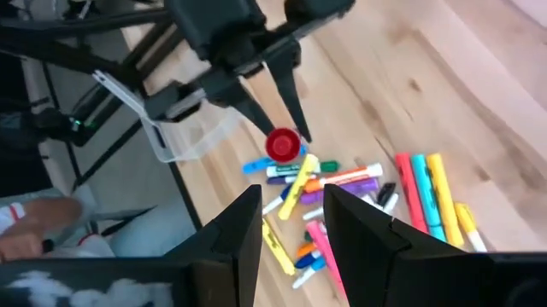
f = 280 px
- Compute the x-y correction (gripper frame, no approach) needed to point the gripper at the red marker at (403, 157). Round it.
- 17 cm to the right, 8 cm down
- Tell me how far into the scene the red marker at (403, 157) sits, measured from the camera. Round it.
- 38 cm
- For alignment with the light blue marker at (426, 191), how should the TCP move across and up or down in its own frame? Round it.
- 19 cm to the right, 12 cm down
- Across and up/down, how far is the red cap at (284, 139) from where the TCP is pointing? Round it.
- 0 cm to the left, 1 cm up
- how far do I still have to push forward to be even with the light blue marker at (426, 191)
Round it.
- 23 cm
